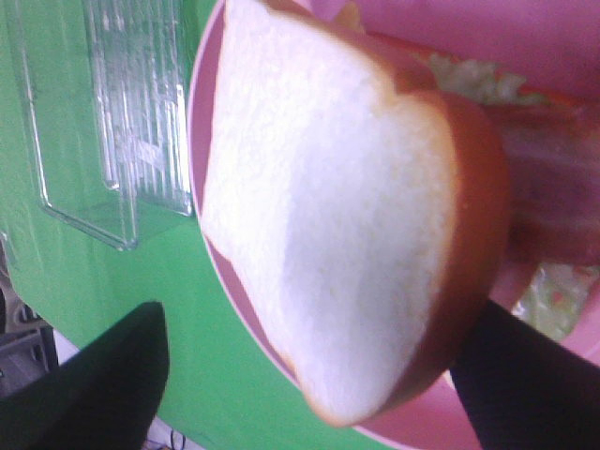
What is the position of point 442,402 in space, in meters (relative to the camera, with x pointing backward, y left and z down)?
(-0.187, -0.056, 0.077)

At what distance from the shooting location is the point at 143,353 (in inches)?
4.06

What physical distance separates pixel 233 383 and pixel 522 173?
25.2cm

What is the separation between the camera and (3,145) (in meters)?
0.53

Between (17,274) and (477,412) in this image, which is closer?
(477,412)

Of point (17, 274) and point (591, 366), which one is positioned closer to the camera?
point (591, 366)

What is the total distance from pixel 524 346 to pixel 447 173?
3.6 cm

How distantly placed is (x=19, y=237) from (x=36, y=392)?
567 mm

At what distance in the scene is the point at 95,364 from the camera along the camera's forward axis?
0.283 ft

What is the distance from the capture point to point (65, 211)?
1.075 ft

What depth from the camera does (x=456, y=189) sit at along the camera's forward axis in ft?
0.28

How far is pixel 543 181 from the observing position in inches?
5.06

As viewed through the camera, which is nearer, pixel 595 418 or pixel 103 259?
pixel 595 418

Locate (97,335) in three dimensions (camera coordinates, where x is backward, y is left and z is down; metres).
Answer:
(-0.468, 0.201, 0.126)

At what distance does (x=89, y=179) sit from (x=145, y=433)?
0.33 meters

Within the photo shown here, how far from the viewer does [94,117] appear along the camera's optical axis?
1.200ft

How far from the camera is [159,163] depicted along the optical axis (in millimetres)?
318

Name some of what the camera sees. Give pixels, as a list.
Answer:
- slice (328, 216)
